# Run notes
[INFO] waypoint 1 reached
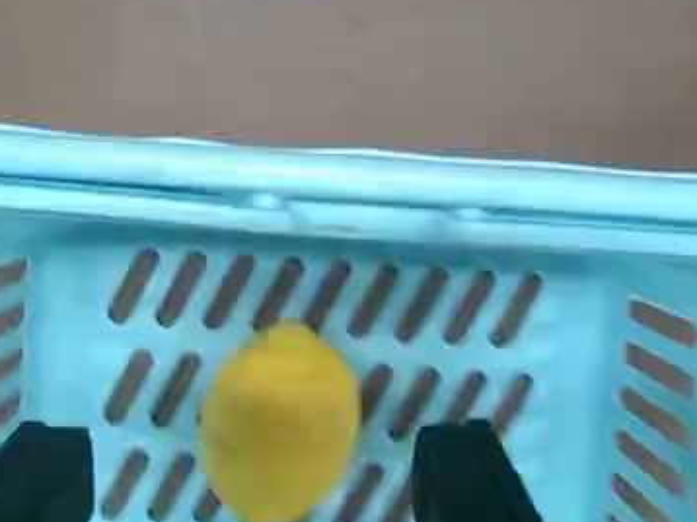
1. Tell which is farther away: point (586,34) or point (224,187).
Point (586,34).
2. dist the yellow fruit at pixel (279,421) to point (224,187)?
15.8 cm.
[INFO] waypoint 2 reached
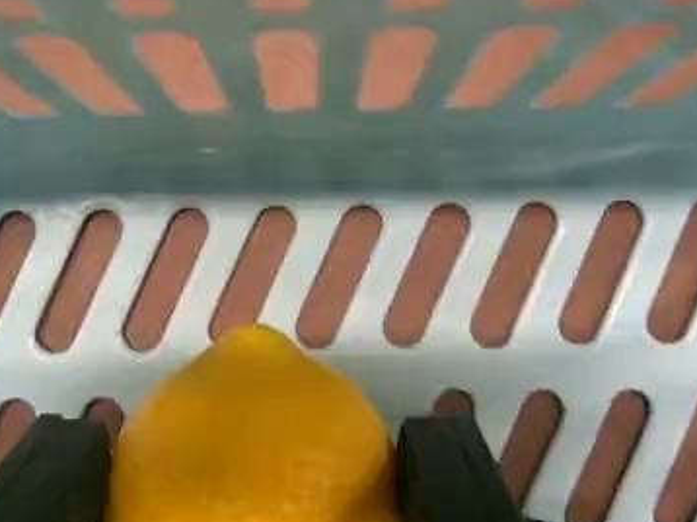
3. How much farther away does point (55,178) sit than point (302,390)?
4.2 cm.
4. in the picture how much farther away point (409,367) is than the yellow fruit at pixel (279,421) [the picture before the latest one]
5.6 cm.
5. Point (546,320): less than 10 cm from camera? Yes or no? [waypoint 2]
No.
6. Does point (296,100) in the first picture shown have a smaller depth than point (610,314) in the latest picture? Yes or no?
No.
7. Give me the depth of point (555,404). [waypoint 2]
19.3 cm.
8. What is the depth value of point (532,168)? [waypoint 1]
16.5 cm.
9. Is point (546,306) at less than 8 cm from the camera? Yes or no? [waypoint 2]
No.
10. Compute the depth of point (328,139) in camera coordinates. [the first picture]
33.7 cm.
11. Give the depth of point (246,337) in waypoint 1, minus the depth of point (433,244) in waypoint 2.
15.7 cm.
